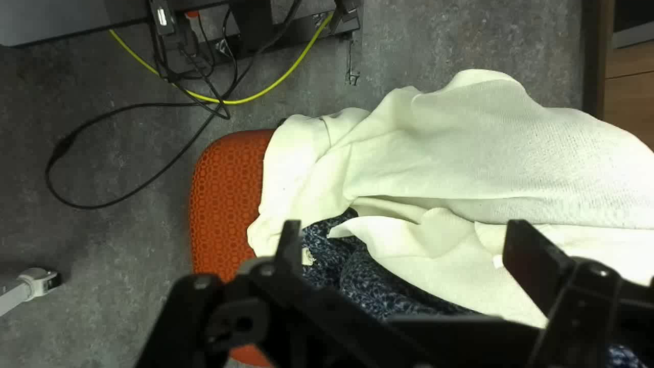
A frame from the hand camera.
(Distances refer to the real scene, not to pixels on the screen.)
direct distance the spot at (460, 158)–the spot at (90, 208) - 1189 mm
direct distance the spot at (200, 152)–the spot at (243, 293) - 1181 mm
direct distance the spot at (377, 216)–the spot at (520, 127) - 241 mm
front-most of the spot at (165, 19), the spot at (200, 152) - the spot at (165, 19)
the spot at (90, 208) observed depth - 1204 mm
